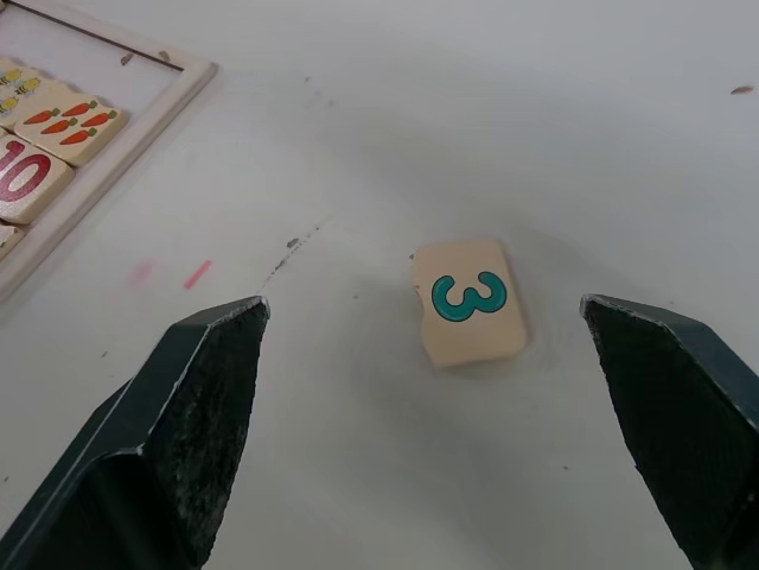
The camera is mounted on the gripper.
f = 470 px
the depth move for the puzzle board at x=77, y=50 to reach the tile, relative to the camera, is closer
The tile lies, in relation to the puzzle board at x=77, y=50, on the right side of it in the image.
In image terms, the vertical direction the puzzle board at x=77, y=50 must move to reach the tile is down.
